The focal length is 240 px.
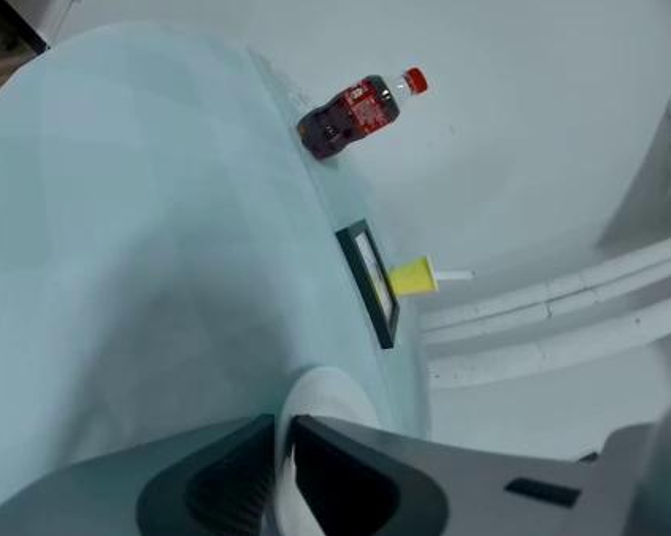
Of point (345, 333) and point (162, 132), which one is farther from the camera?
point (345, 333)

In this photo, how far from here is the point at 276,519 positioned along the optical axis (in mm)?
76

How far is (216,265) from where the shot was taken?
102 mm

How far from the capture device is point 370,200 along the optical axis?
0.558 meters

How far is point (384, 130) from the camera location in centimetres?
68.8

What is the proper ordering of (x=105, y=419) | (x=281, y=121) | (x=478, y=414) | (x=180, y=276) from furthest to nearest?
(x=478, y=414) > (x=281, y=121) > (x=180, y=276) > (x=105, y=419)

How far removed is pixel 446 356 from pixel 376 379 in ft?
1.633

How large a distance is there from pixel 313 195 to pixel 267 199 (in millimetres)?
92

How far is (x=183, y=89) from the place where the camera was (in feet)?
0.393

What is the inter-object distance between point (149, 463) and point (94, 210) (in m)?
0.089

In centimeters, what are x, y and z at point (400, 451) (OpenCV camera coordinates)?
(2.4, 5.9, 6.7)

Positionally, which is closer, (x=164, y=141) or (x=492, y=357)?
(x=164, y=141)

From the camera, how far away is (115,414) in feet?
0.139

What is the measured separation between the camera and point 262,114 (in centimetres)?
21.4

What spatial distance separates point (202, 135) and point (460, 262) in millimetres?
1048

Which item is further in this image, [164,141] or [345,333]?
[345,333]

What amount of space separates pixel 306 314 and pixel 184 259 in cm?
9.1

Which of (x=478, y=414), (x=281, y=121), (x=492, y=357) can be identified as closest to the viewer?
(x=281, y=121)

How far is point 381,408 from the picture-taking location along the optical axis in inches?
9.17

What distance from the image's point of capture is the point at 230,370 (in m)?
0.088

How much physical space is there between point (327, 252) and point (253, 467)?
184 millimetres

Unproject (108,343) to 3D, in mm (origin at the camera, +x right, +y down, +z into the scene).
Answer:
(-67, 21, 49)

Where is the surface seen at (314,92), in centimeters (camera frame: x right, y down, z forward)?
(-3.6, -49.9, 62.0)
